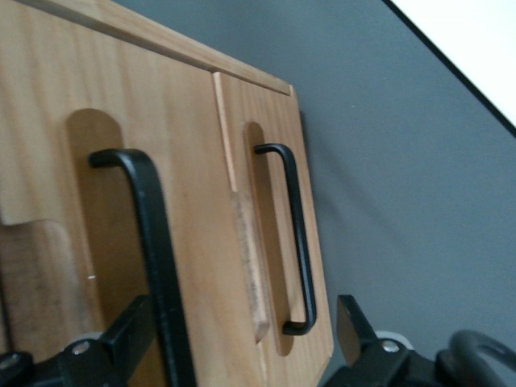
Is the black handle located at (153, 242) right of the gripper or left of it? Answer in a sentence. In the photo, the black handle located at (153, 242) is found to the left of the gripper.
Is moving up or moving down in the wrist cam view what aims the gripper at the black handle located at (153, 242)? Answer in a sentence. For pointing at the black handle located at (153, 242), the required shift in the wrist image is up.
